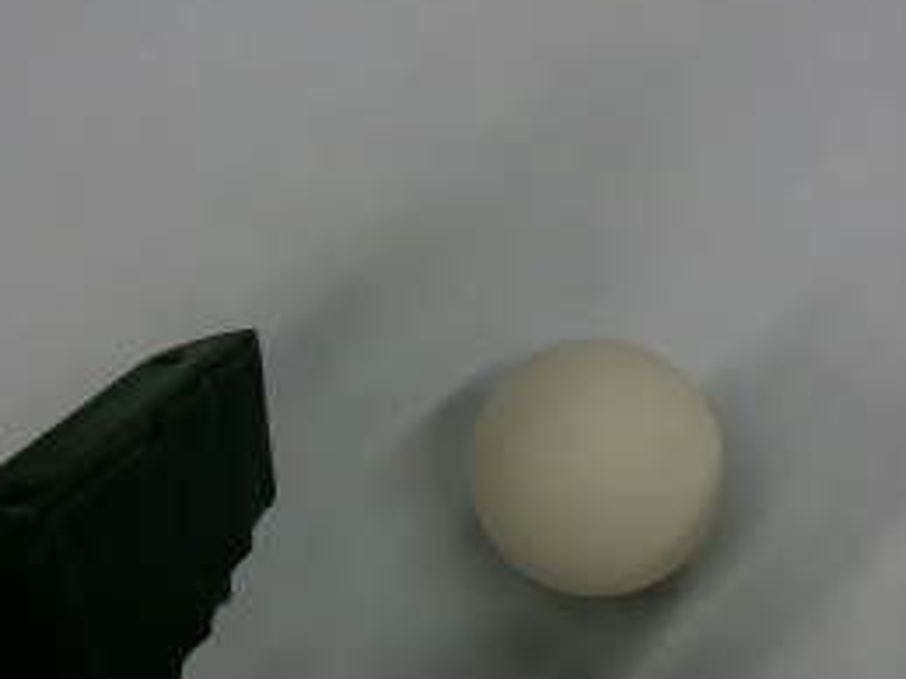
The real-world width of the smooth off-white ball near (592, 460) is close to 37 mm.
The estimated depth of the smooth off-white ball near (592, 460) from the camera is 105 mm.
